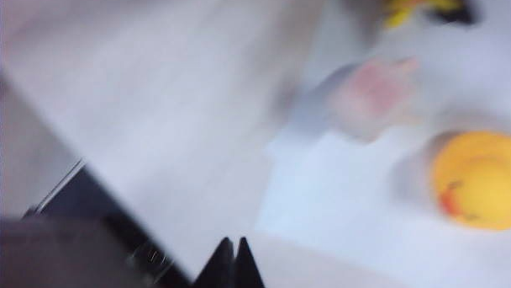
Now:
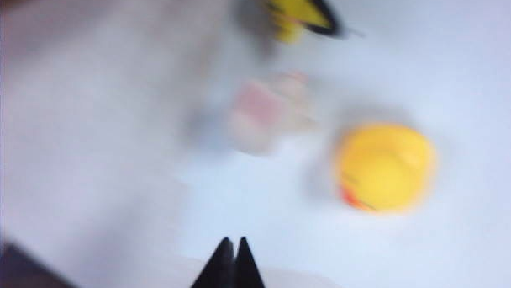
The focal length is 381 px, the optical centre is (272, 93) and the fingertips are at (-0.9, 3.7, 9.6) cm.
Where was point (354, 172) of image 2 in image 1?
[457, 179]
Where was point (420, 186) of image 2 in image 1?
out of view
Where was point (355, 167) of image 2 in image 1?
[458, 173]
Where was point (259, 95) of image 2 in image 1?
[373, 78]
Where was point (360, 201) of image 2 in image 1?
[462, 211]
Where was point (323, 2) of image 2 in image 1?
out of view
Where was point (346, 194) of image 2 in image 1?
[443, 201]
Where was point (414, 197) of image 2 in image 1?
out of view
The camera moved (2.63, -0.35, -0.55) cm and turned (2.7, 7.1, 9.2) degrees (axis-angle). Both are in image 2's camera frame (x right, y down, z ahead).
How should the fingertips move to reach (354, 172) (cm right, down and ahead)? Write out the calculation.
In image 1: (457, 179)
Lens distortion: small
With the camera's turn undone = (457, 179) rotated by (-2.7, -7.1, -9.2) degrees = (415, 167)
Disparity in x = 415 - 354 = 61 px
Pixels from centre = 415 - 272 = 143 px
Depth = (focal length * move right - pixels from centre * move ahead) / disparity = (381 * 2.63 - 143 * (-0.55)) / 61 = (1002.03 - (-78.65)) / 61 = 1080.68 / 61 = 17.7 cm
Right of the camera = (x - centre x) * depth / focal length = (354 - 272) * 17.7 / 381 = 3.8 cm
Down from the camera = (y - centre y) * depth / focal length = (172 - 93) * 17.7 / 381 = 3.7 cm
Offset = (right, down, depth) - fingertips = (3.8, 3.7, 17.7) - (-0.9, 3.7, 9.6) = (4.7, 0.0, 8.1) cm
Between the fingers? no
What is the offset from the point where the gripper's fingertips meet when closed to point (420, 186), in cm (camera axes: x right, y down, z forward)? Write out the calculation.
In image 1: out of view, so can't triangulate
Depth by eye: about 17.8 cm
Right of the camera = (x - centre x) * depth / focal length = (420 - 272) * 17.8 / 381 = 6.9 cm
Down from the camera = (y - centre y) * depth / focal length = (186 - 93) * 17.8 / 381 = 4.3 cm
Offset = (right, down, depth) - fingertips = (6.9, 4.3, 17.8) - (-0.9, 3.7, 9.6) = (7.8, 0.6, 8.2) cm
Between the fingers? no
